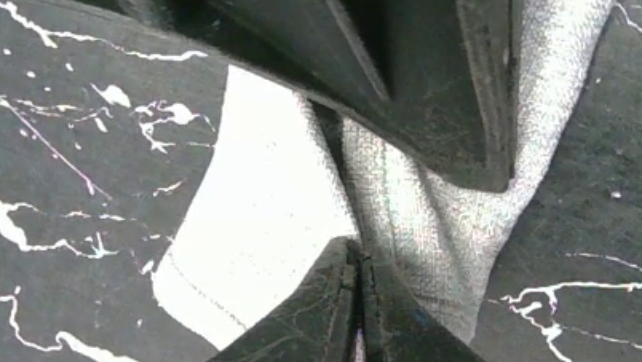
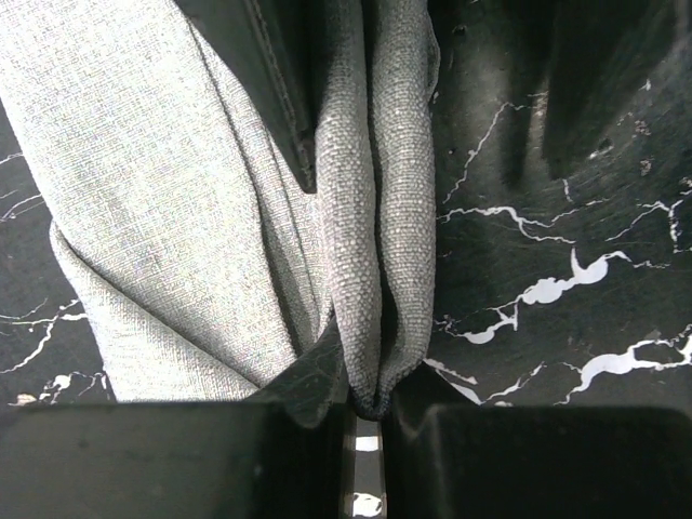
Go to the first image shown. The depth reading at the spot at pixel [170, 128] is 0.20 meters.
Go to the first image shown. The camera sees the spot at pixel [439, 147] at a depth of 0.15 meters.
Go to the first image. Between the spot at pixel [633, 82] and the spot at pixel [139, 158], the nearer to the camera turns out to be the spot at pixel [633, 82].
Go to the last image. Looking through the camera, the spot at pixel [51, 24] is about 0.16 meters away.
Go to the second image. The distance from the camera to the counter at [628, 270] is 0.15 meters.
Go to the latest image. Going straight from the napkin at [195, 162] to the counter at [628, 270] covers 0.15 meters.
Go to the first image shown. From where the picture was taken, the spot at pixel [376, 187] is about 0.15 meters away.
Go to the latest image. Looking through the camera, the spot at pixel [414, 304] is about 0.11 meters away.
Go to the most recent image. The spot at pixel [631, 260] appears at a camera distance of 0.14 meters.
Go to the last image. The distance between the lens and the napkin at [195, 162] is 0.16 meters.
